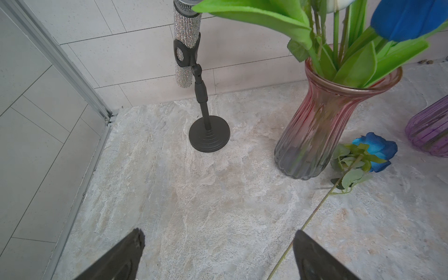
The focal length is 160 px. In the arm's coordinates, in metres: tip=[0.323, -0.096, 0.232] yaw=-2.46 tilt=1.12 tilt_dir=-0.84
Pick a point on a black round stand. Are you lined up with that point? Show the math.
Black round stand: pixel (207, 141)
Spot straight below the gripper: (230, 259)
Gap right in the picture ≈ -0.049 m
Gap up in the picture ≈ 0.235 m
Picture right, in the arm's axes = (cos(yaw), sin(yaw)) = (cos(-2.46), sin(-2.46)) = (-0.777, -0.630)
Picture up, in the arm's axes = (-sin(yaw), cos(yaw)) = (0.630, -0.777)
Move = gap right * picture right + gap up * picture up = -0.049 * (-0.777, -0.630) + 0.235 * (0.630, -0.777) = (0.186, -0.152) m
New position = tip + move = (0.323, -0.096) + (0.186, -0.152) = (0.509, -0.248) m
Distance to move = sqrt(0.186^2 + (-0.152)^2) = 0.240 m
Lined up (within 0.02 m)? 0.240 >= 0.02, so no
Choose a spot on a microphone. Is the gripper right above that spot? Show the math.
Microphone: pixel (187, 19)
Spot straight below the gripper: (230, 259)
Gap right in the picture ≈ -0.040 m
Gap up in the picture ≈ 0.243 m
Picture right, in the arm's axes = (cos(yaw), sin(yaw)) = (cos(-2.46), sin(-2.46)) = (-0.777, -0.630)
Picture up, in the arm's axes = (-sin(yaw), cos(yaw)) = (0.630, -0.777)
Move = gap right * picture right + gap up * picture up = -0.040 * (-0.777, -0.630) + 0.243 * (0.630, -0.777) = (0.184, -0.164) m
New position = tip + move = (0.323, -0.096) + (0.184, -0.164) = (0.507, -0.260) m
Distance to move = sqrt(0.184^2 + (-0.164)^2) = 0.246 m
Lined up (within 0.02 m)? 0.246 >= 0.02, so no
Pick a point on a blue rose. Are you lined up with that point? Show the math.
Blue rose: pixel (383, 148)
Spot straight below the gripper: (230, 259)
Gap right in the picture ≈ 0.300 m
Gap up in the picture ≈ 0.159 m
Picture right, in the arm's axes = (cos(yaw), sin(yaw)) = (cos(-2.46), sin(-2.46)) = (-0.777, -0.630)
Picture up, in the arm's axes = (-sin(yaw), cos(yaw)) = (0.630, -0.777)
Move = gap right * picture right + gap up * picture up = 0.300 * (-0.777, -0.630) + 0.159 * (0.630, -0.777) = (-0.133, -0.313) m
New position = tip + move = (0.323, -0.096) + (-0.133, -0.313) = (0.190, -0.409) m
Distance to move = sqrt((-0.133)^2 + (-0.313)^2) = 0.340 m
Lined up (within 0.02 m)? 0.340 >= 0.02, so no
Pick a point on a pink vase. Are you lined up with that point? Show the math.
Pink vase: pixel (310, 137)
Spot straight below the gripper: (230, 259)
Gap right in the picture ≈ 0.144 m
Gap up in the picture ≈ 0.150 m
Picture right, in the arm's axes = (cos(yaw), sin(yaw)) = (cos(-2.46), sin(-2.46)) = (-0.777, -0.630)
Picture up, in the arm's axes = (-sin(yaw), cos(yaw)) = (0.630, -0.777)
Move = gap right * picture right + gap up * picture up = 0.144 * (-0.777, -0.630) + 0.150 * (0.630, -0.777) = (-0.017, -0.207) m
New position = tip + move = (0.323, -0.096) + (-0.017, -0.207) = (0.306, -0.303) m
Distance to move = sqrt((-0.017)^2 + (-0.207)^2) = 0.208 m
Lined up (within 0.02 m)? 0.208 >= 0.02, so no
